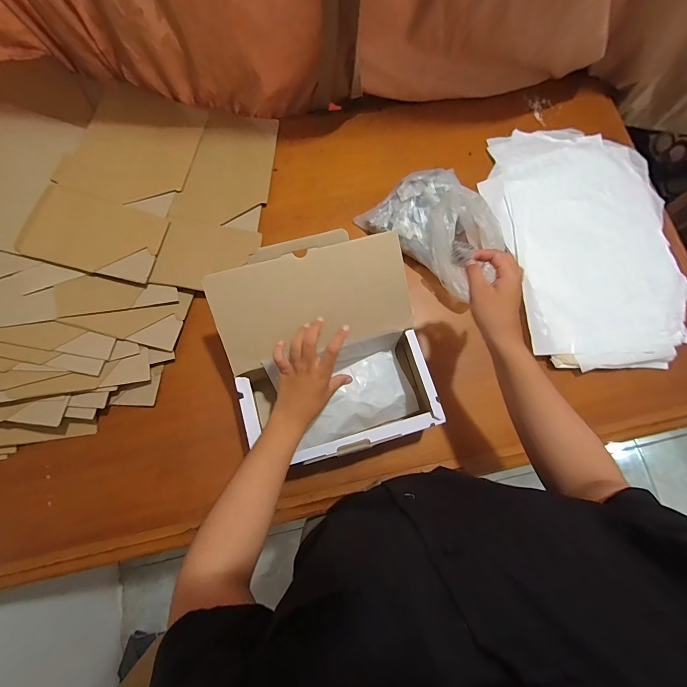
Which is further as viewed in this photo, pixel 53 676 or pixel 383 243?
pixel 53 676

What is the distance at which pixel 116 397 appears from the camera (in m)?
0.56

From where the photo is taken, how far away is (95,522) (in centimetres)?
52.5

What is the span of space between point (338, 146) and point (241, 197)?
0.23 meters

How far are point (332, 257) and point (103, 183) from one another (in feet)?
1.49

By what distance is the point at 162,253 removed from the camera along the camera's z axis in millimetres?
583

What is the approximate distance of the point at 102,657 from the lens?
3.443 ft

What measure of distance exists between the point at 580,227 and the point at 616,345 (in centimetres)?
24.4

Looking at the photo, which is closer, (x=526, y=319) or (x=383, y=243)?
(x=383, y=243)

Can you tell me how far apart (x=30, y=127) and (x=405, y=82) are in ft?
2.27

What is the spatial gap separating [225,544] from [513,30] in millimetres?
884

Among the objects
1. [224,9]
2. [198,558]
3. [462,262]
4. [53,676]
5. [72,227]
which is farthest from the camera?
[53,676]

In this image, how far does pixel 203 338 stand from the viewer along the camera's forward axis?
59.7 cm

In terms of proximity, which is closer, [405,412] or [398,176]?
[405,412]

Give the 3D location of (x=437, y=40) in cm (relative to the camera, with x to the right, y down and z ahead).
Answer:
(17.2, -55.7, 60.8)

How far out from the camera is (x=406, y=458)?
0.55 m

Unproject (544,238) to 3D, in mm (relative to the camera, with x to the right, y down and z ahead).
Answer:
(388, -203, 637)

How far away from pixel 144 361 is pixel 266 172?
1.422 ft

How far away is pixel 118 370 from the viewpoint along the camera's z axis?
1.791 ft

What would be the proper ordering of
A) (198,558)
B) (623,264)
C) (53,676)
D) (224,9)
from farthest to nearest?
(53,676)
(623,264)
(224,9)
(198,558)

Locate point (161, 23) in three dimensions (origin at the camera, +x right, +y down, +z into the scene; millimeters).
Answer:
(-286, -503, 520)

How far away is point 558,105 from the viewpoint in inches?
29.01

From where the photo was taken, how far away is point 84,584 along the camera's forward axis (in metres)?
1.08
